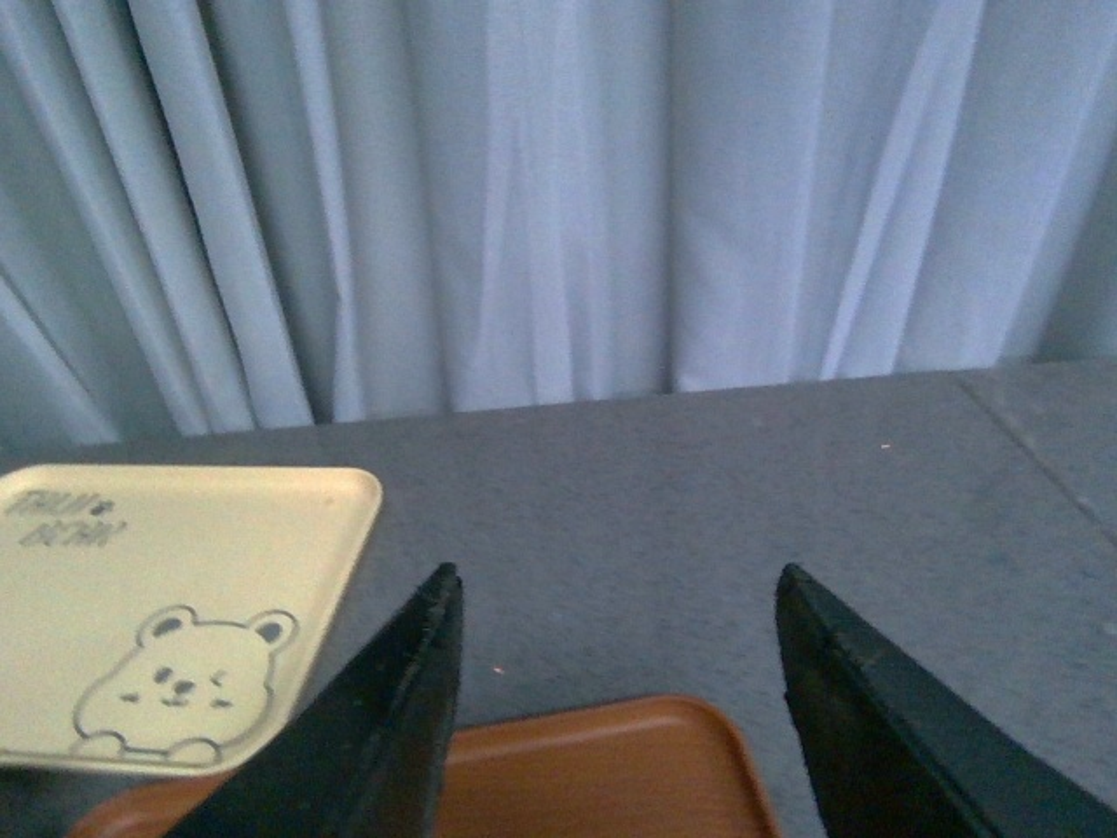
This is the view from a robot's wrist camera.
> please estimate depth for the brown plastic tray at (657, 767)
about 314 millimetres
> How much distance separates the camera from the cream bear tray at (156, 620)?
about 407 millimetres
